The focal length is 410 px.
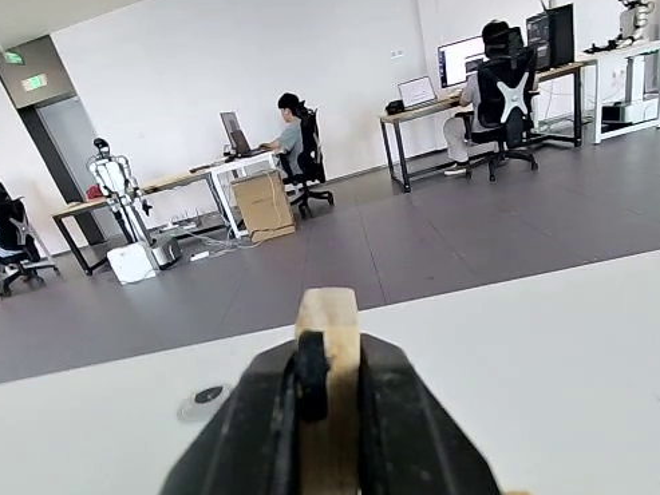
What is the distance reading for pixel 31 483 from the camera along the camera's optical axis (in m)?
0.326

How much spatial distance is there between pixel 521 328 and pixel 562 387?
7.3 centimetres

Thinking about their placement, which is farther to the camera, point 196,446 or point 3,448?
point 3,448

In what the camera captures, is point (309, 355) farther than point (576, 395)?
No

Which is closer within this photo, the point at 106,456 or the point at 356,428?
the point at 356,428

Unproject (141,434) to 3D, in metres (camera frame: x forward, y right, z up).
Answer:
(0.345, -0.167, -0.165)

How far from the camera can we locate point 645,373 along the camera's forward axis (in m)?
0.254

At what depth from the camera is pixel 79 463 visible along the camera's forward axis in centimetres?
33.2

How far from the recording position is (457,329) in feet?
1.170

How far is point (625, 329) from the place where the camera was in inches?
11.71

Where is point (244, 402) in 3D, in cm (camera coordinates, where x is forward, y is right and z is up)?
(6.6, -1.5, -2.6)

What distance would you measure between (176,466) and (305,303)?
4.7 cm

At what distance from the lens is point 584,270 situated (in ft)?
1.267

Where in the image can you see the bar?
[328,486]

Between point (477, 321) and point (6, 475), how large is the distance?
0.446m

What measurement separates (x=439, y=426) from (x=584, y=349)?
0.959ft

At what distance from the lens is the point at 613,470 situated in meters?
0.202

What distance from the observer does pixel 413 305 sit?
1.355ft
